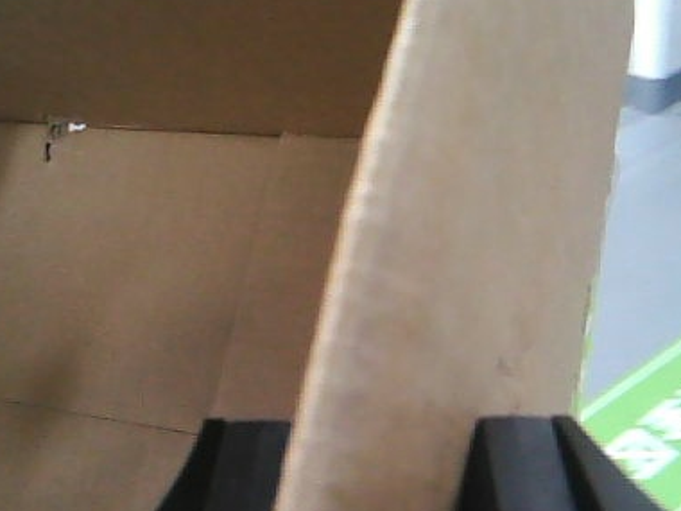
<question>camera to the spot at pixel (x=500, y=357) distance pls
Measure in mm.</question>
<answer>Approx. 120 mm.</answer>
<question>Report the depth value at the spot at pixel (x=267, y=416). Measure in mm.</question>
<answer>Approx. 346 mm.</answer>
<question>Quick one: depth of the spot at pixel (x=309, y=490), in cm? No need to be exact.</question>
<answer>Approx. 8 cm.</answer>
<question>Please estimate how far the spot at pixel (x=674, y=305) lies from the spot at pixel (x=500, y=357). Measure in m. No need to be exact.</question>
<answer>Approx. 1.81 m.</answer>
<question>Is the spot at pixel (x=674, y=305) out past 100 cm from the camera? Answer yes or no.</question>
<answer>Yes.</answer>
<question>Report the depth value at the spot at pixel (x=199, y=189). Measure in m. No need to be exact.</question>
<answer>Approx. 0.39 m.</answer>
